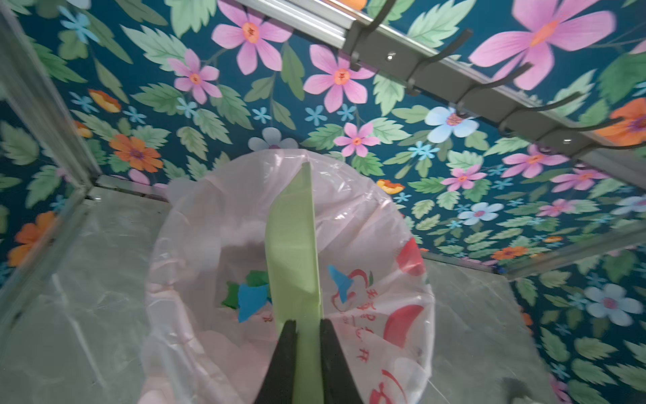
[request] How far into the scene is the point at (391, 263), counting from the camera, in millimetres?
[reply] 275 millimeters.
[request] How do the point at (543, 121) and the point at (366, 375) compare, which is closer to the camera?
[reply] The point at (366, 375).
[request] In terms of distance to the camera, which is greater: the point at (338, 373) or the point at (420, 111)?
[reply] The point at (420, 111).
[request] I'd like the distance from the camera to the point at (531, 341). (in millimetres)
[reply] 628 millimeters.
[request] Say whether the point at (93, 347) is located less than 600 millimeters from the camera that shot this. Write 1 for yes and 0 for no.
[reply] 1
